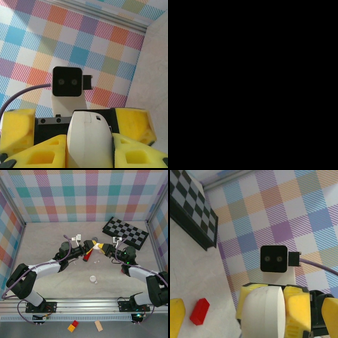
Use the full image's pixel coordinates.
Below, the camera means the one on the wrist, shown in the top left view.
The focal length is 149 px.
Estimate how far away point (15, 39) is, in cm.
77.2
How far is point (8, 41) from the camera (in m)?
0.770
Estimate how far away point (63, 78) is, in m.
0.200
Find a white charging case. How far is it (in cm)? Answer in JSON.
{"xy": [90, 128], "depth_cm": 7.6}
